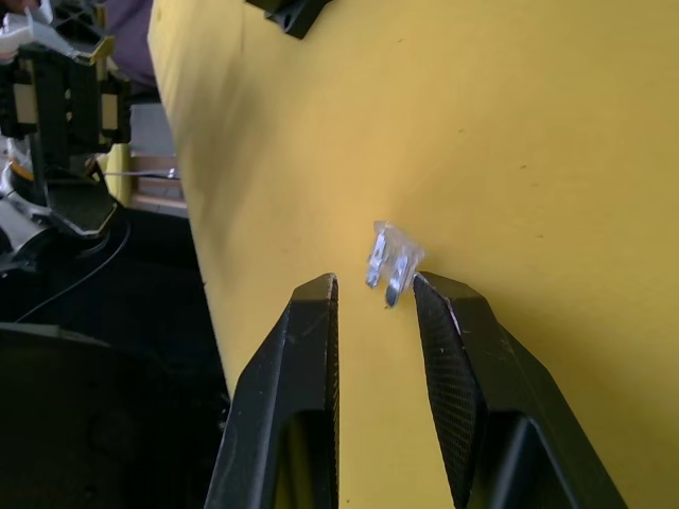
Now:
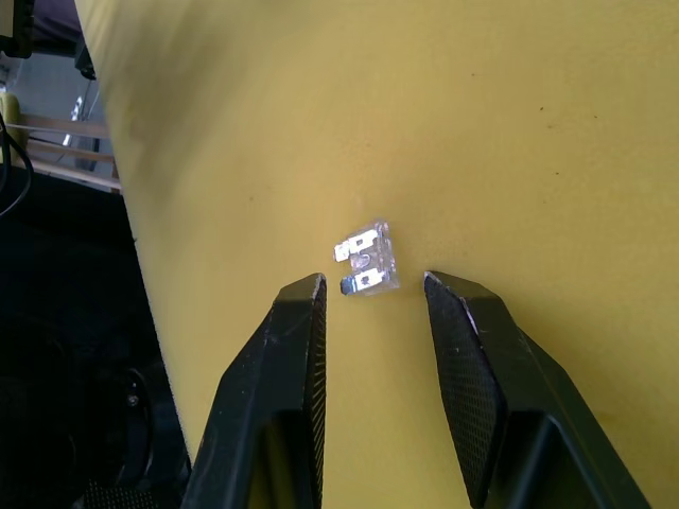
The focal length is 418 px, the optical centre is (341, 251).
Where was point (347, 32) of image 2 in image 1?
[360, 81]
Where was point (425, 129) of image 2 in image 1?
[432, 179]
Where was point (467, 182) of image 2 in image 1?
[472, 235]
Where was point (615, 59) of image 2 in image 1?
[611, 100]
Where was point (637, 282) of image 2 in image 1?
[648, 352]
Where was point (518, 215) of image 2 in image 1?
[522, 272]
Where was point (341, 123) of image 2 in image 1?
[360, 173]
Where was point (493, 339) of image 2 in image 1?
on the gripper
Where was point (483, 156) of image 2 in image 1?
[485, 208]
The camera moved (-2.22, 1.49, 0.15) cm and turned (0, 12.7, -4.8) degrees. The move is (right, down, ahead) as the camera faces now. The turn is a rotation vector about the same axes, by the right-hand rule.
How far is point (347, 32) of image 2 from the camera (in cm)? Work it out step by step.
In image 1: (360, 81)
Lens distortion: small
Corrected for the turn = (360, 81) rotated by (0, -12.7, 4.8) degrees = (281, 77)
Shift in x = 281 − 347 = -66 px
Pixels from centre = 281 − 341 = -60 px
Depth = (focal length × move right − pixels from centre × move ahead) / shift = (418 × (-2.22) − (-60) × 0.15) / (-66) = (-927.96 − (-9)) / (-66) = -918.96 / (-66) = 13.9 cm
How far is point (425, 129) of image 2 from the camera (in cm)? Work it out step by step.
In image 1: (432, 179)
Lens distortion: small
Corrected for the turn = (432, 179) rotated by (0, -12.7, 4.8) degrees = (344, 185)
Shift in x = 344 − 425 = -81 px
Pixels from centre = 344 − 341 = 3 px
Depth = (focal length × move right − pixels from centre × move ahead) / shift = (418 × (-2.22) − 3 × 0.15) / (-81) = (-927.96 − 0.45) / (-81) = -928.41 / (-81) = 11.5 cm
